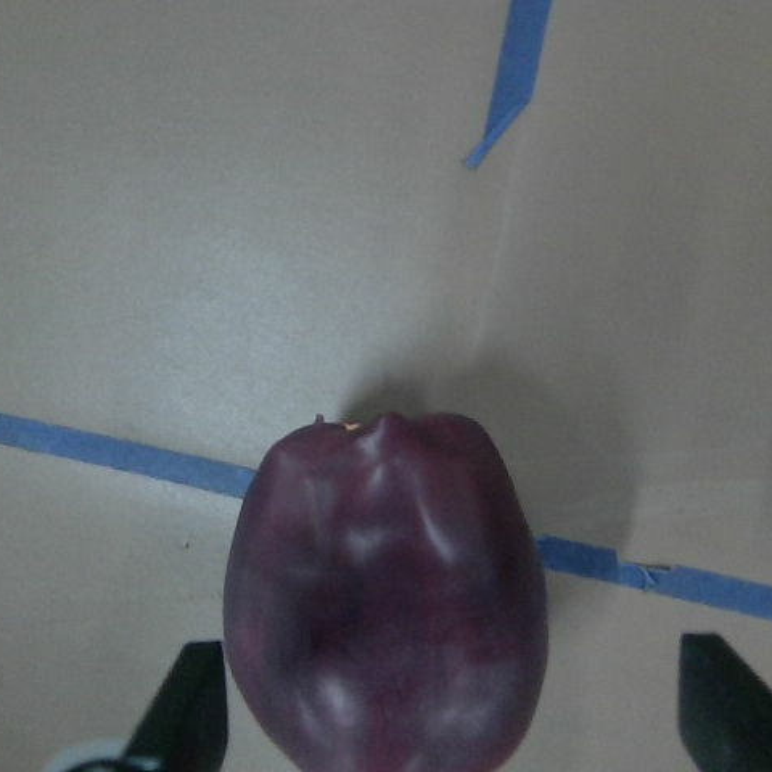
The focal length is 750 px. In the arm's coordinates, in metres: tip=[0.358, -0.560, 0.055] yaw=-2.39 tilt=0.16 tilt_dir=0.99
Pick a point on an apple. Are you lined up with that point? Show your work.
Apple: pixel (385, 605)
Spot straight below the gripper: (447, 655)
Error right in the image ≈ -0.013 m
Error up in the image ≈ 0.012 m
Image right, in the arm's axes = (cos(yaw), sin(yaw)) = (cos(-2.39), sin(-2.39)) = (-0.731, -0.683)
Image up, in the arm's axes = (-sin(yaw), cos(yaw)) = (0.683, -0.731)
Move = error right × image right + error up × image up = -0.013 × (-0.731, -0.683) + 0.012 × (0.683, -0.731) = (0.018, 0.000) m
Goal = tip + move = (0.358, -0.560) + (0.018, 0.000) = (0.376, -0.560) m
Length of the move = √(0.018² + 0.000²) = 0.018 m
Lined up (within 0.02 m)? 0.018 < 0.02, so yes
